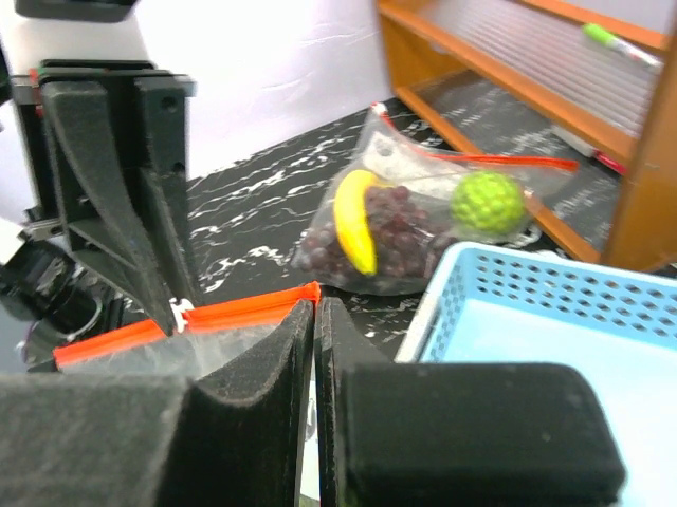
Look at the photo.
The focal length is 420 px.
* **the spot at pixel <483, 324>-the spot at pixel <382, 123> closer to camera:** The spot at pixel <483, 324>
* **the spot at pixel <602, 70> observed depth:** 38.3 centimetres
* **direct distance the spot at pixel <483, 324>–the spot at pixel <390, 473>:** 41.1 centimetres
* **sensor-to-spot at pixel <561, 147> distance:** 54.9 centimetres
* **farther object (the spot at pixel <279, 273> | the spot at pixel <229, 349>):** The spot at pixel <279, 273>
* **the spot at pixel <390, 473> z distance from camera:** 3.0 centimetres
